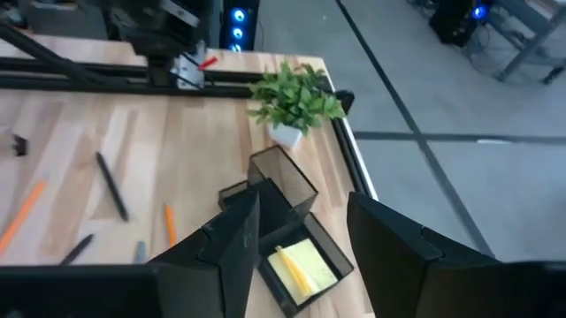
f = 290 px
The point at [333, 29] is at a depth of 8.9 ft.
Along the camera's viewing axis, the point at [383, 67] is 8.1 ft out.
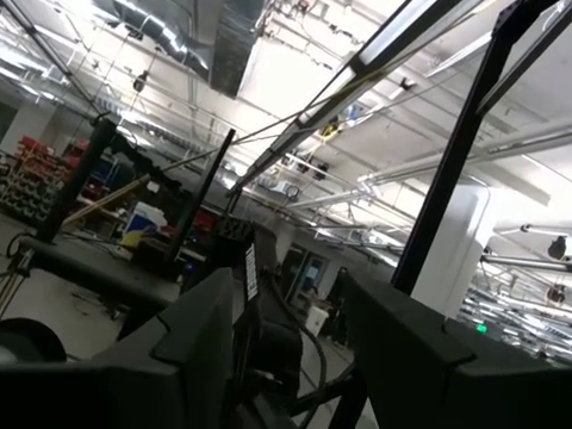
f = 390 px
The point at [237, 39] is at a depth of 9.1 ft.
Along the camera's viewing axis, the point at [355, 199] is 15.4 ft out.
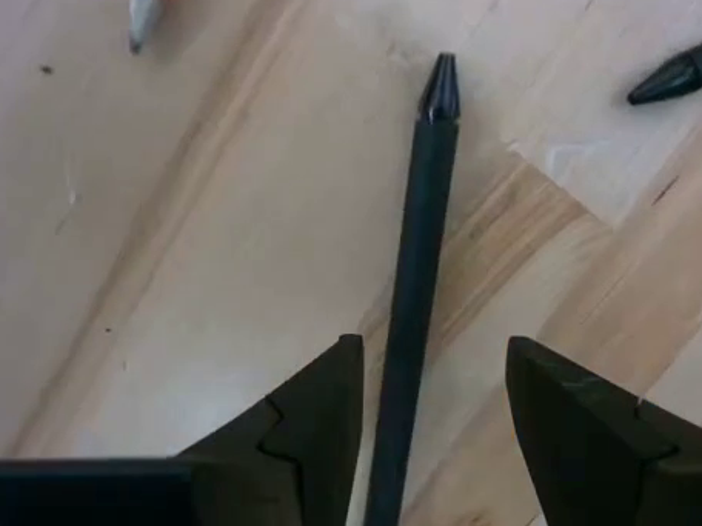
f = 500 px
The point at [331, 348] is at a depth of 0.3 ft.
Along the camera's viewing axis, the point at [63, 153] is 0.3 ft out.
